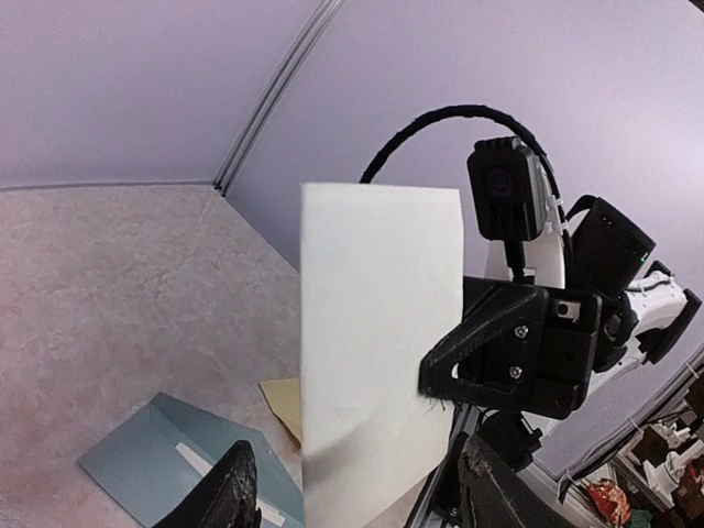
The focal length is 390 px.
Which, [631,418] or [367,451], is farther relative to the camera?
[631,418]

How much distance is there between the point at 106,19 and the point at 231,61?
28.5 centimetres

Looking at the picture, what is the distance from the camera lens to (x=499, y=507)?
64 millimetres

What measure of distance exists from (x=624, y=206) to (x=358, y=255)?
25.69 inches

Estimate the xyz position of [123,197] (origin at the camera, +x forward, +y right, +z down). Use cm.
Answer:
(59.0, -39.9, -11.7)

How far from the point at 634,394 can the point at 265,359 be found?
2.187ft

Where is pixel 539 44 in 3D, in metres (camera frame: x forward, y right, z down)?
(0.567, 0.335, -0.396)

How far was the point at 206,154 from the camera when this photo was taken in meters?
0.790

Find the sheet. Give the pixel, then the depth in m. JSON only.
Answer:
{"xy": [374, 331], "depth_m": 0.116}

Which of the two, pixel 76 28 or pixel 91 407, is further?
pixel 76 28

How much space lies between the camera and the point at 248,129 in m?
0.830

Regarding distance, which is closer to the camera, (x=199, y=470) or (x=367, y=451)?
(x=367, y=451)

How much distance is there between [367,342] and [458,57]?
2.257 feet

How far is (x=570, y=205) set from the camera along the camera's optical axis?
596mm

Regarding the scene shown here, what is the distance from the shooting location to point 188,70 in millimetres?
592

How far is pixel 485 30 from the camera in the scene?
603mm

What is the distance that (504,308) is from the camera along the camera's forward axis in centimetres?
16.8

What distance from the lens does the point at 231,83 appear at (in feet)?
2.287
